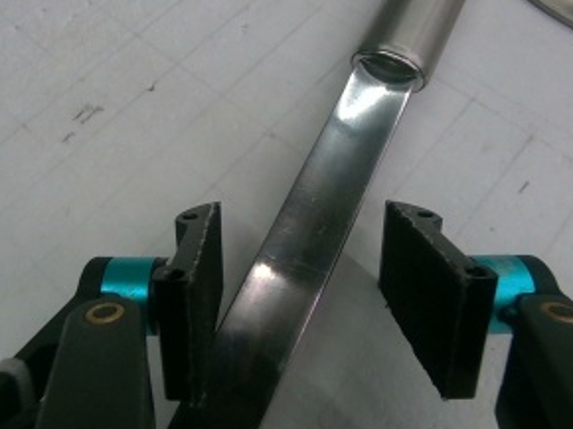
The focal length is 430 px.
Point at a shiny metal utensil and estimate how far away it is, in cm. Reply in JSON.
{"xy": [214, 428], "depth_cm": 8.0}
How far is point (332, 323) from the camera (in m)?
0.104
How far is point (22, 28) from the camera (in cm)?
14.6
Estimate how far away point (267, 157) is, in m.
0.122
